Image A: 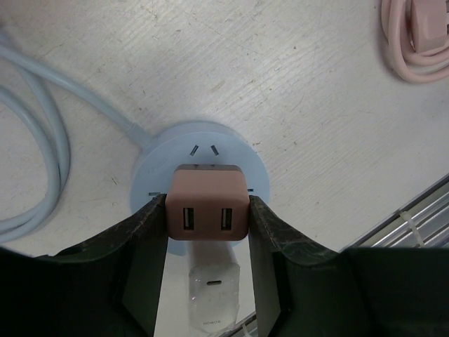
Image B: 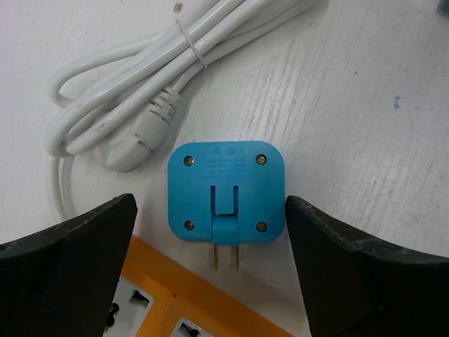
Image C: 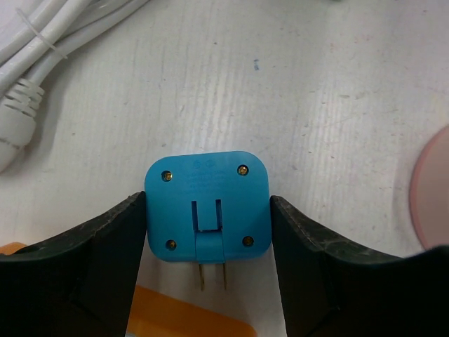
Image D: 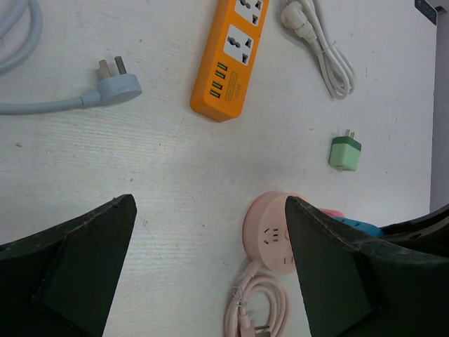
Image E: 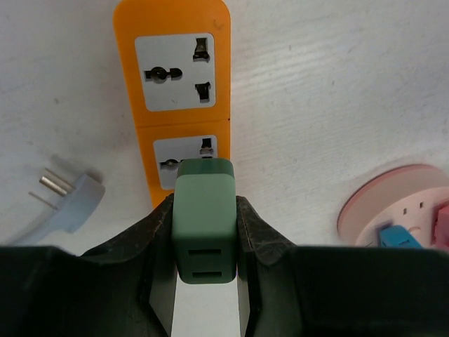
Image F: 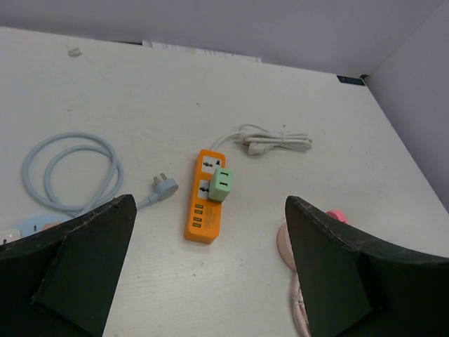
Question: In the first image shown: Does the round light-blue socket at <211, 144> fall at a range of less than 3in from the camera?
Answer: No.

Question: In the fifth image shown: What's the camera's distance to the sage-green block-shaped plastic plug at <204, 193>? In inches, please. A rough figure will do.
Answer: Close to 5in.

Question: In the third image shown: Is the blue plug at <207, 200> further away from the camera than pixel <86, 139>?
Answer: No.

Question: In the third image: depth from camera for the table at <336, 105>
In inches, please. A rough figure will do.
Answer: I'd estimate 6in.

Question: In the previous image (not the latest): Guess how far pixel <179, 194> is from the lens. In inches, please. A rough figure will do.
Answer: Close to 5in.

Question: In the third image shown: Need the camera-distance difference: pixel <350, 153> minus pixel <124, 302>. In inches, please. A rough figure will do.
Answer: 2in, approximately.

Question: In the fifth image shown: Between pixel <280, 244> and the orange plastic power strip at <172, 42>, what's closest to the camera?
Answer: Pixel <280, 244>, it seems.

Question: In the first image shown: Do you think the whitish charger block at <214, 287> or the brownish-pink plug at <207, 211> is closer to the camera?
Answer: Closer: the brownish-pink plug

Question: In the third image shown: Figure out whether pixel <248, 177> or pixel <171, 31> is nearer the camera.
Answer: Pixel <248, 177> is closer.

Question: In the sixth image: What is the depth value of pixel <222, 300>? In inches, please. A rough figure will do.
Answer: 16in or so.

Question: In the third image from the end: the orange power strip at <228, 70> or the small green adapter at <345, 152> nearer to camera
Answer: It's the orange power strip.

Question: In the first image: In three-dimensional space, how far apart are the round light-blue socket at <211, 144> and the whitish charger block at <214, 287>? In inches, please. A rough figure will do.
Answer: ~3in

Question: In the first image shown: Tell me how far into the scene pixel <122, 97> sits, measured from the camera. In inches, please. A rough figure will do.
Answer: I'd say 7in.

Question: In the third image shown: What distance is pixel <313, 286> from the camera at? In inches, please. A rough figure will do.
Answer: Roughly 3in.

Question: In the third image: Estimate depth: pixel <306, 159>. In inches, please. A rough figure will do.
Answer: Close to 6in.

